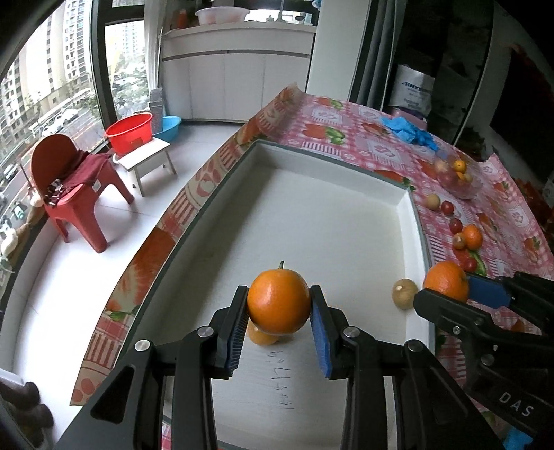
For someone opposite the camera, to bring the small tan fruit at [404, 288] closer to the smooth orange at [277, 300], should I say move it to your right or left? right
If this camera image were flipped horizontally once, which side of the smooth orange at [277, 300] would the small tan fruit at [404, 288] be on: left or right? left
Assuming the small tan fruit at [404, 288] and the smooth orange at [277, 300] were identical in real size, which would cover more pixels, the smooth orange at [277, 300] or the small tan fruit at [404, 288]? the smooth orange
